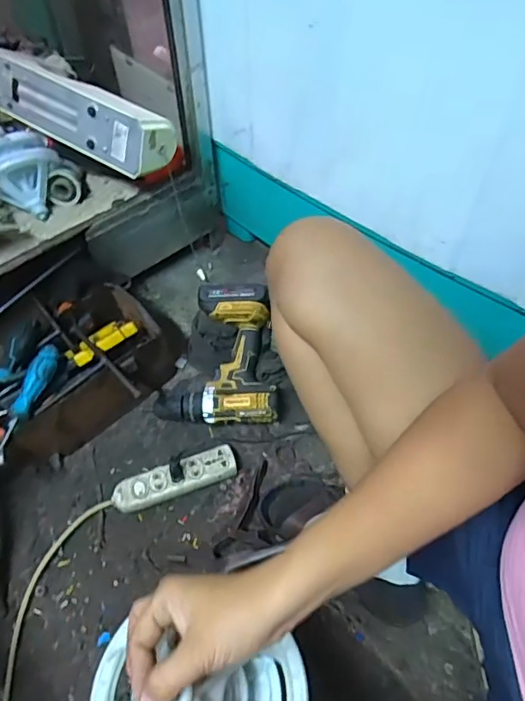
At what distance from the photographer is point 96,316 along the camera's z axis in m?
0.880

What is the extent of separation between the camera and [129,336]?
80.9 cm

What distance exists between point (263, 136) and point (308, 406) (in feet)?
1.465

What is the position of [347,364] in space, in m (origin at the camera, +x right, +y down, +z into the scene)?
(0.087, 0.014, 0.531)

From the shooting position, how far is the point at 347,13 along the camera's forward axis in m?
0.613

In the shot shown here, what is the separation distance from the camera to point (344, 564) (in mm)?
345

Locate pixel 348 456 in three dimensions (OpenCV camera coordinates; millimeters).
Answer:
(92, 113, 556)

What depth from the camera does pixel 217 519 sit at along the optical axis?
74.2 centimetres

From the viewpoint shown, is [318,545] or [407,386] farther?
[407,386]

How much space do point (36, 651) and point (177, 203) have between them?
689mm

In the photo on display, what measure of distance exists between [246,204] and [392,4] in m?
0.470

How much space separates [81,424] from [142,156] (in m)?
0.397

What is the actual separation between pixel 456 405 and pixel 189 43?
63.9 cm

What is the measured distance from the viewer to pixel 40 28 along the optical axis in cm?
102.6

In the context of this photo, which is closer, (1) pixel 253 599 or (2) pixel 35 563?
(1) pixel 253 599

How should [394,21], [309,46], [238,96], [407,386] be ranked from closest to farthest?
[407,386] < [394,21] < [309,46] < [238,96]

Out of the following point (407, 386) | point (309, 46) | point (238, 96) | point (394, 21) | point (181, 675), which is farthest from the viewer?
point (238, 96)

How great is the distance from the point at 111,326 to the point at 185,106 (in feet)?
1.218

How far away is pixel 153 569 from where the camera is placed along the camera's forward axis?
69.5 cm

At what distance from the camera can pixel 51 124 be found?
0.798 m

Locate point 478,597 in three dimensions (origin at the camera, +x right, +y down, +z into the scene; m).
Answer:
(0.190, 0.218, 0.459)

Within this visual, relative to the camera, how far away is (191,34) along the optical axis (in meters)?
0.723

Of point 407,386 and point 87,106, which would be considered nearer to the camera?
point 407,386
